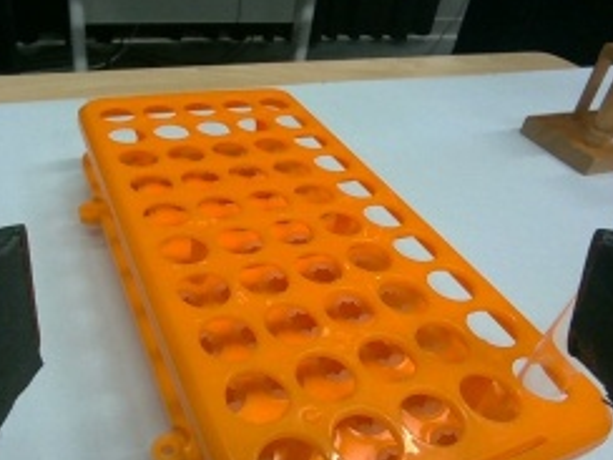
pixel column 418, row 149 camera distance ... 40.6 cm
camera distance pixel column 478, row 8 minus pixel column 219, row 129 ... 128.2 cm
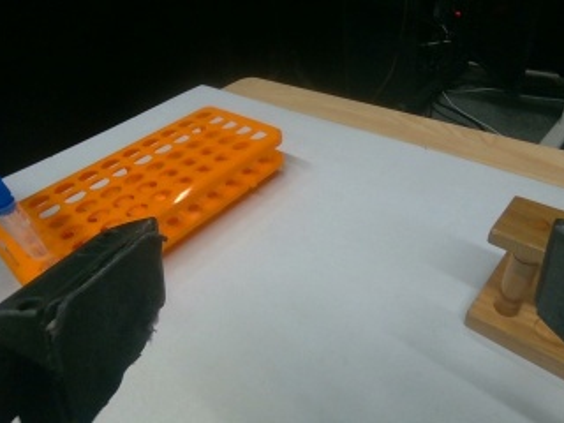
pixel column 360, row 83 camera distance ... 155.0 cm
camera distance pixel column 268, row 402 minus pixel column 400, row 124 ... -26.1 cm
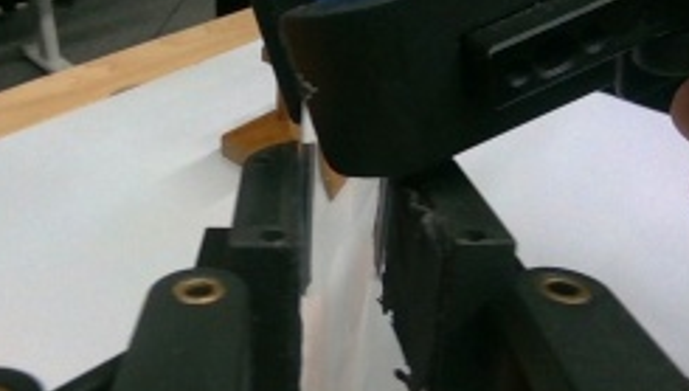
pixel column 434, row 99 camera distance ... 7.7 cm
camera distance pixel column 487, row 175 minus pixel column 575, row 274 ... 32.1 cm
